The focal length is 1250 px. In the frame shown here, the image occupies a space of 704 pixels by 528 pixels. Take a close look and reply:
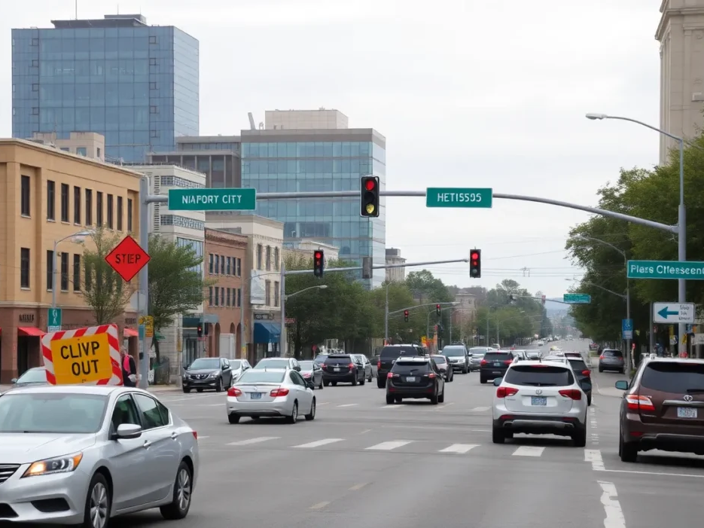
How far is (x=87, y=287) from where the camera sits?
6439 centimetres

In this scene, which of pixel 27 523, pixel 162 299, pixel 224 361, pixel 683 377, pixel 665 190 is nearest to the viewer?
pixel 27 523

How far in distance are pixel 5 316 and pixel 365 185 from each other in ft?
119

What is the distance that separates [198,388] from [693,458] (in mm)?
35393

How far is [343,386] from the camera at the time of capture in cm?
6481

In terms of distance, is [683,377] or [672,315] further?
[672,315]

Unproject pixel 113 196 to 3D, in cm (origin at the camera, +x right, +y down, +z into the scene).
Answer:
(-1399, -393, 7333)

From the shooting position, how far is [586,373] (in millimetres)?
44055

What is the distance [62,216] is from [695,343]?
38100 mm

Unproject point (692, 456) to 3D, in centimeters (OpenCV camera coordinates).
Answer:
(638, 362, 2346)

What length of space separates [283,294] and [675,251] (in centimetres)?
3642

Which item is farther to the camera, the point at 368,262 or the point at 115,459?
the point at 368,262

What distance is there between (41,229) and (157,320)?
9000mm

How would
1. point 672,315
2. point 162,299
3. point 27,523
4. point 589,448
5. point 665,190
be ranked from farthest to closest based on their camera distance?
point 162,299 → point 665,190 → point 672,315 → point 589,448 → point 27,523

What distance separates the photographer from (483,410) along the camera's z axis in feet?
129

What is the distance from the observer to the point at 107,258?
2655 cm

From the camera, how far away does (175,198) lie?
104 feet

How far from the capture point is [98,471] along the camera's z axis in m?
11.0

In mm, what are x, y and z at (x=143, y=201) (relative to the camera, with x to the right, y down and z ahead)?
(-5201, -1559, 31208)

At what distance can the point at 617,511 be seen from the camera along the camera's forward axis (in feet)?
45.9

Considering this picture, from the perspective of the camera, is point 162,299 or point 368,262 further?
point 162,299

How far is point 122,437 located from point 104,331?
10.9m

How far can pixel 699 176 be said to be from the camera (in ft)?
134
